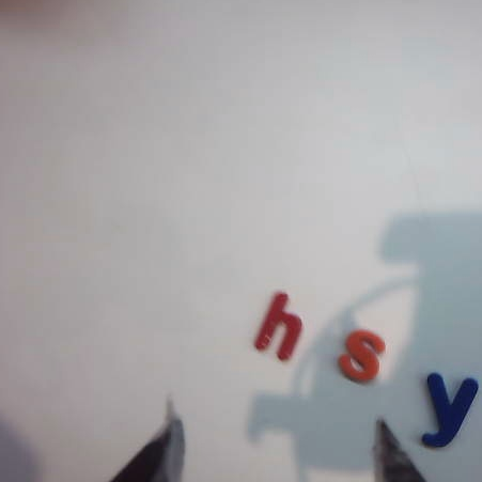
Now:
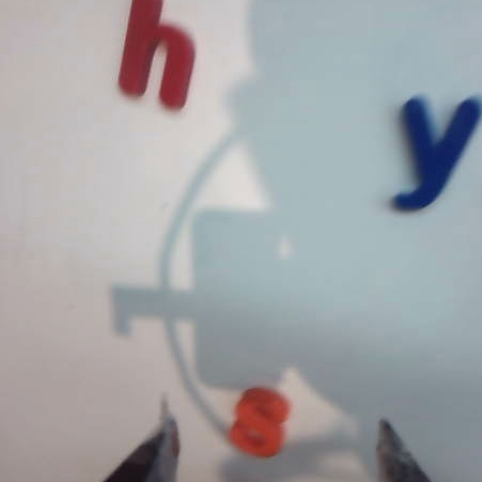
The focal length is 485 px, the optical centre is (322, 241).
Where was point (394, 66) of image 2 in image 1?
[423, 350]
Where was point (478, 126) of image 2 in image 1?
[476, 396]
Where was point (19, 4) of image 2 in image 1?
[205, 290]
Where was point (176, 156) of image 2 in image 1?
[280, 390]
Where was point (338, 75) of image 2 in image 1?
[387, 351]
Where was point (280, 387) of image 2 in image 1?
out of view
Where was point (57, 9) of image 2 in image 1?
[226, 295]
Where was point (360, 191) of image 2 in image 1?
[398, 429]
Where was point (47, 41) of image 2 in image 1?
[216, 312]
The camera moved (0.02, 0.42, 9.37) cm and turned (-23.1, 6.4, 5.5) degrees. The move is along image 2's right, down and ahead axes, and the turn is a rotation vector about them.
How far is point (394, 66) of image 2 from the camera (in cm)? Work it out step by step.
Match in image 1: (423, 350)
Lens distortion: small
With the camera's turn undone = (423, 350) rotated by (23.1, -6.4, -5.5) degrees = (367, 144)
Shift in y = 144 - 66 = 78 px
Pixels from centre = 144 - 241 = -97 px
Depth = (focal length * move down - pixels from centre * move ahead) / shift = (485 * 0.42 - (-97) * 9.37) / 78 = (203.7 - (-908.89)) / 78 = 1112.59 / 78 = 14.3 cm
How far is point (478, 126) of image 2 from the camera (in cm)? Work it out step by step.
Match in image 1: (476, 396)
Lens distortion: small
With the camera's turn undone = (476, 396) rotated by (23.1, -6.4, -5.5) degrees = (417, 182)
Shift in x = 417 - 478 = -61 px
Pixels from centre = 417 - 322 = 95 px
Depth = (focal length * move right - pixels from centre * move ahead) / shift = (485 * 0.02 - 95 * 9.37) / (-61) = (9.7 - 890.15) / (-61) = -880.45 / (-61) = 14.4 cm
